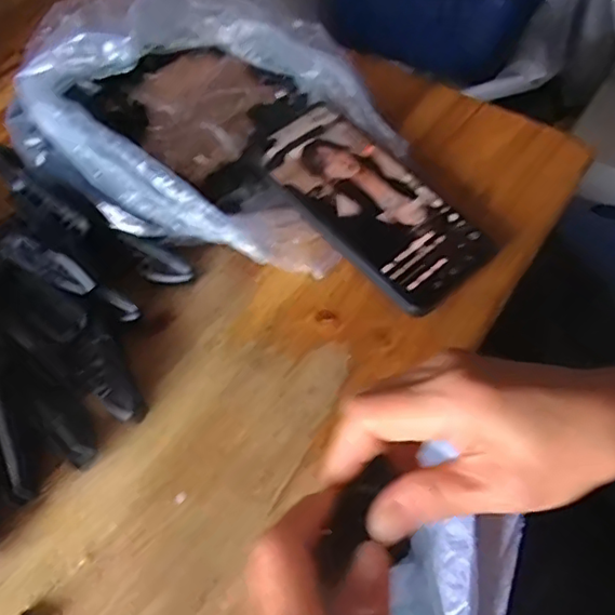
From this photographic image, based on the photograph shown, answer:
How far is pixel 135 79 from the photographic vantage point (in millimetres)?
513

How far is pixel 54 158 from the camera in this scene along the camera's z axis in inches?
15.59

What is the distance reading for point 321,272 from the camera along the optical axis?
390 millimetres

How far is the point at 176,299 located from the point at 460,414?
0.211 m

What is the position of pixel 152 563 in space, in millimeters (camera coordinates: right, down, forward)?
(-76, 126, 301)

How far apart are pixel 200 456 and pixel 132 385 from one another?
5.6 centimetres

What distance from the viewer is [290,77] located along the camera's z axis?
480 millimetres

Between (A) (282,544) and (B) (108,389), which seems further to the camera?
(B) (108,389)

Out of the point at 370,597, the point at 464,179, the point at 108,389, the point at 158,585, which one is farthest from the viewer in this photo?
the point at 464,179

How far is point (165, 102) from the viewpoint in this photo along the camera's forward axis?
1.631 ft

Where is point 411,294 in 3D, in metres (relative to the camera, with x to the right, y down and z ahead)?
(0.062, -0.008, 0.374)

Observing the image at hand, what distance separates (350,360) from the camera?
1.168ft

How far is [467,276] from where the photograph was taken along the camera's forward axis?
1.254 ft

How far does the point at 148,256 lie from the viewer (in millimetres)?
383

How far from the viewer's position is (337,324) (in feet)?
1.222

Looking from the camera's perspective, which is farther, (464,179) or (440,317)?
(464,179)

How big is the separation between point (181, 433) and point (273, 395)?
0.182 feet

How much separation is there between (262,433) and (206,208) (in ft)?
0.464

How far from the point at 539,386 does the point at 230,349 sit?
0.610 feet

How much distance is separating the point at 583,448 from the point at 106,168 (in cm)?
30.7

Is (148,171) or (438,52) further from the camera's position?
(438,52)

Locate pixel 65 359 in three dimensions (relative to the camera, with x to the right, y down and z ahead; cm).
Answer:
(-13.4, 2.9, 33.8)

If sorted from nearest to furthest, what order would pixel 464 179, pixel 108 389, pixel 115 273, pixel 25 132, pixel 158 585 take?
pixel 158 585
pixel 108 389
pixel 115 273
pixel 25 132
pixel 464 179
